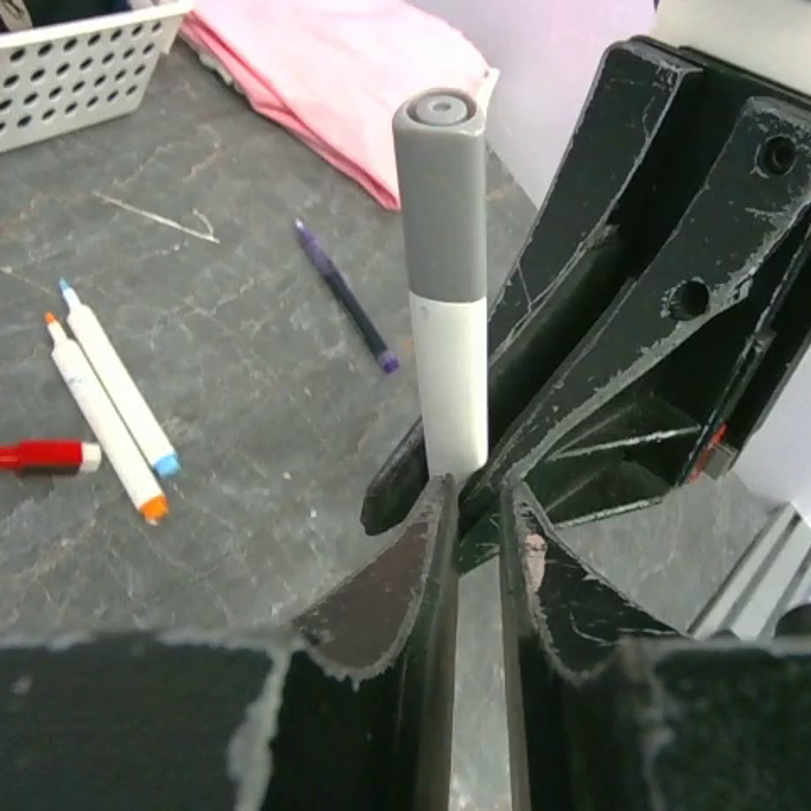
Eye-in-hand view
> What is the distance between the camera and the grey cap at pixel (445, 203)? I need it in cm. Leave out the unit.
10.4
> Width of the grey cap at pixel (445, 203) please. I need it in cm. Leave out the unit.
1.2
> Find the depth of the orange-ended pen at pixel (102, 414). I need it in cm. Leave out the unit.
32.9
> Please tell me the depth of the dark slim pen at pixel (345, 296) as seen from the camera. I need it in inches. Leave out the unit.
18.4
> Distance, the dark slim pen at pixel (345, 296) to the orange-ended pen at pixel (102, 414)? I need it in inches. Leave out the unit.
7.0
